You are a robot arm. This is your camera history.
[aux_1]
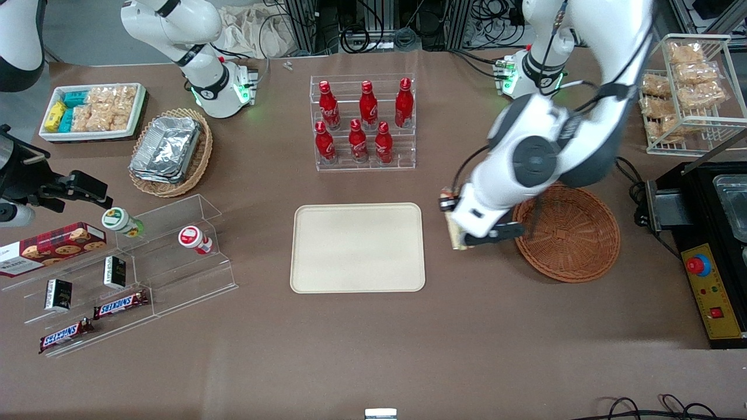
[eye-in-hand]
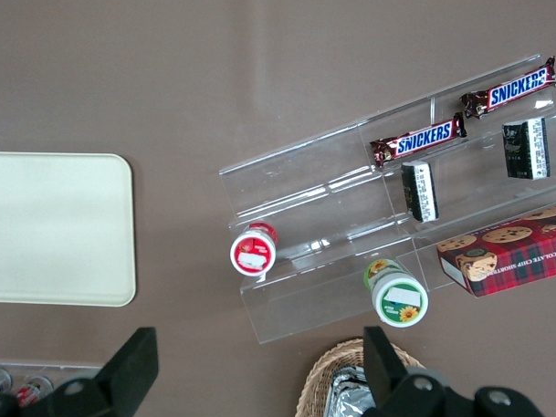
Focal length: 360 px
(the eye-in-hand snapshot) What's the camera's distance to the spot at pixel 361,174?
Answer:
Around 0.560 metres
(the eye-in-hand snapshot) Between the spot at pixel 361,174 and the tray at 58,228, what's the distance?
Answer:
Around 0.512 metres
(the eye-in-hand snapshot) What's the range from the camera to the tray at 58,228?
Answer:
Around 0.625 metres
